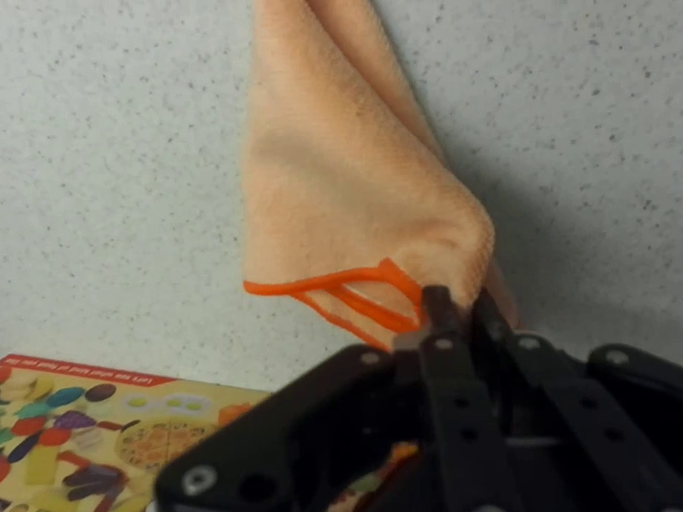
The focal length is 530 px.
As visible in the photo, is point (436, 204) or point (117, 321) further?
point (117, 321)

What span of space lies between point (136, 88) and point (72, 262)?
11.4 centimetres

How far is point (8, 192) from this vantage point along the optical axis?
0.29 metres

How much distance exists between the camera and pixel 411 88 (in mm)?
208

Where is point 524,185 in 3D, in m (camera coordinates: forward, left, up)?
(0.212, -0.075, 0.029)

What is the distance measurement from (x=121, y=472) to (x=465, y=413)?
216 millimetres

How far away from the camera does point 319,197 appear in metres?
0.20

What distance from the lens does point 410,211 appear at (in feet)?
0.61

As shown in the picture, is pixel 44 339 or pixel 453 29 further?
pixel 44 339

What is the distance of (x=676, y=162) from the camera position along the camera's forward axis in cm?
19.4

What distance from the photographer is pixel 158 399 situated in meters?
0.30

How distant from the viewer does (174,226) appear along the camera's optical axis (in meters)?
0.27

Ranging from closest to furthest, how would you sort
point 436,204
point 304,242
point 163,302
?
1. point 436,204
2. point 304,242
3. point 163,302

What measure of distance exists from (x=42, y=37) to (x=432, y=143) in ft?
0.60

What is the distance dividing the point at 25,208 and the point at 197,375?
131 mm

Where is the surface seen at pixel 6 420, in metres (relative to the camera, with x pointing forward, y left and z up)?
(0.288, 0.181, -0.089)

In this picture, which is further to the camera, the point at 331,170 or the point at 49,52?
the point at 49,52

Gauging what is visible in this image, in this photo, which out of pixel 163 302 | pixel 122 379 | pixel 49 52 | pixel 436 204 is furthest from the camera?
pixel 122 379

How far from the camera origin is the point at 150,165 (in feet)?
0.84

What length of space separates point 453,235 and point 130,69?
164mm

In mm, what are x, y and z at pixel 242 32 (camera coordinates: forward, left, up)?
(217, 41, 92)

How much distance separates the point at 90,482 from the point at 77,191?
0.469 feet

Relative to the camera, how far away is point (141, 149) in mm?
254
